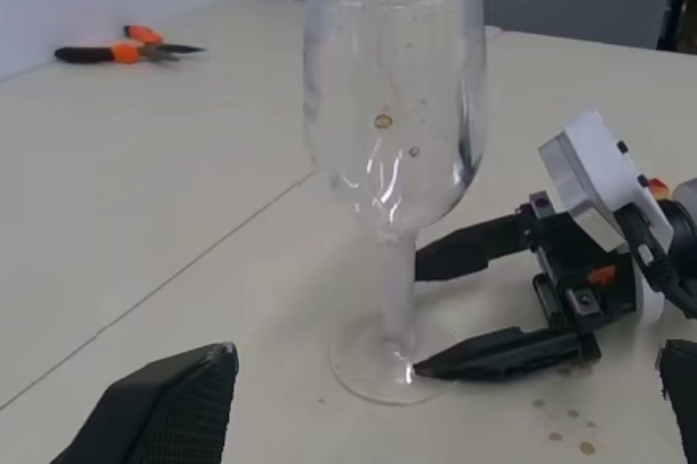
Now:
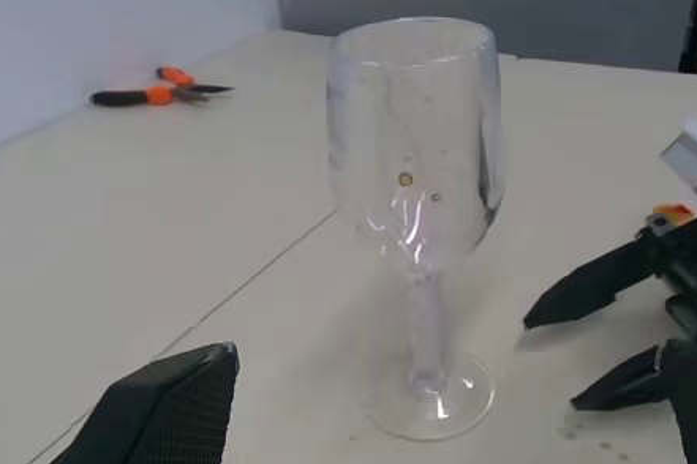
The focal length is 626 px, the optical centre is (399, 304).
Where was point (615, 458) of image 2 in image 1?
[583, 425]
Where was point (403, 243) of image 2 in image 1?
[378, 202]
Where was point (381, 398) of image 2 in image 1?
[350, 362]
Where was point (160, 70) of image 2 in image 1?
[127, 28]
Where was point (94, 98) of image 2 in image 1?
[58, 54]
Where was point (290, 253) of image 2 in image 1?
[260, 217]
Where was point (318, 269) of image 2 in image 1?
[289, 233]
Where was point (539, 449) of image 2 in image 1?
[508, 414]
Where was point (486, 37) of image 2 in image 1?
out of view
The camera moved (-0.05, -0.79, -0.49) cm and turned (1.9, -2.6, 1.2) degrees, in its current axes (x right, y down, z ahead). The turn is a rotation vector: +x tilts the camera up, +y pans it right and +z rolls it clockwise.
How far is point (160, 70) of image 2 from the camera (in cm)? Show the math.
In image 1: (127, 28)
Lens distortion: small
With the camera's turn undone = (127, 28) rotated by (-1.9, 2.6, -1.2) degrees = (158, 62)
Parallax in y = 62 - 70 = -8 px, too small to triangulate
Depth by eye ≈ 72.8 cm
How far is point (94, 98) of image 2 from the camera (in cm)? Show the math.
In image 1: (58, 54)
Lens distortion: small
With the camera's turn undone = (58, 54) rotated by (-1.9, 2.6, -1.2) degrees = (93, 90)
Parallax in y = 90 - 98 = -8 px, too small to triangulate
Depth by eye ≈ 66.8 cm
